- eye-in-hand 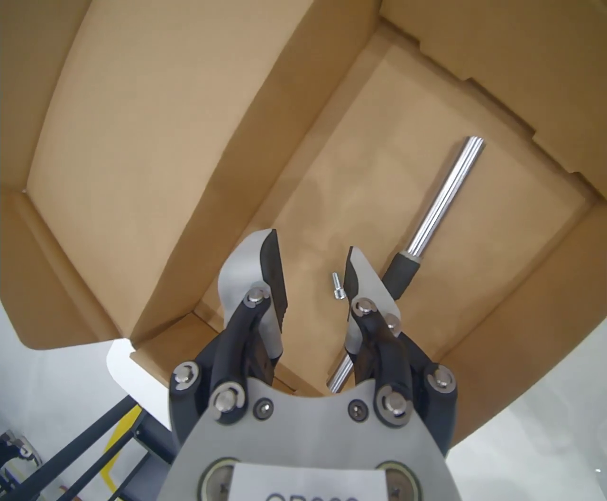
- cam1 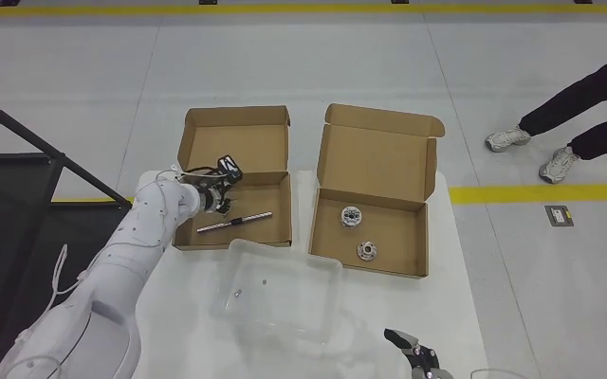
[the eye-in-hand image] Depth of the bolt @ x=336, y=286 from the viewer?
191 mm
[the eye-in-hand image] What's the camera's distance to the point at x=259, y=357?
86 mm
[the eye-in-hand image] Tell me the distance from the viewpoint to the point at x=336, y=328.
201 mm
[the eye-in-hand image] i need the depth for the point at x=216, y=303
220 mm
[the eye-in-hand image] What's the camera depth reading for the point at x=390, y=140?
165 mm
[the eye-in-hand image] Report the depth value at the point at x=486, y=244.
166 mm
